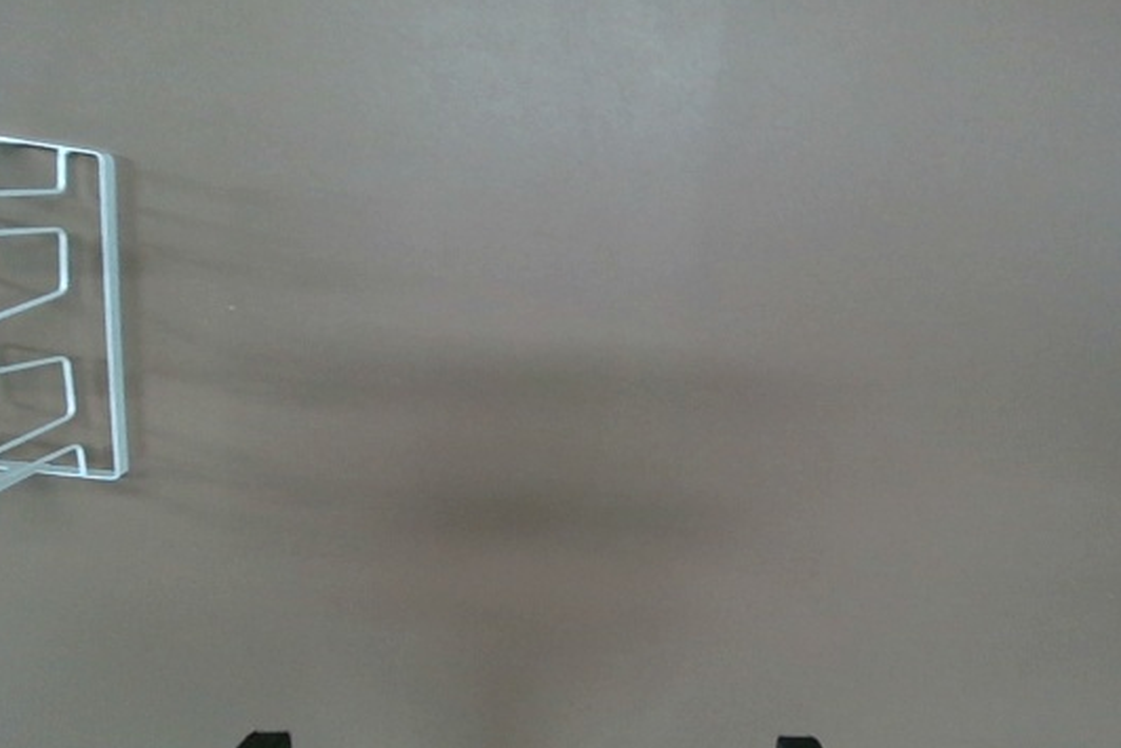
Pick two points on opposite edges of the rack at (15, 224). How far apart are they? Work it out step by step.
Physical span ≈ 23.3 cm
Edge pixels: (18, 140), (18, 483)
Apparent span = 483 − 140 = 343 px
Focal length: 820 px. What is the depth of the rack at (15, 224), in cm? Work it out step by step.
Depth = focal length × physical span ÷ apparent span = 820 × 23.3 ÷ 343 = 55.7 cm
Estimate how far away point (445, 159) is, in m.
0.532
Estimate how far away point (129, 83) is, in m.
0.516
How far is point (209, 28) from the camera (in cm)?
50.6
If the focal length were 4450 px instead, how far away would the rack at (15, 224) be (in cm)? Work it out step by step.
Depth = focal length × physical span ÷ apparent span = 4450 × 23.3 ÷ 343 = 302.3 cm
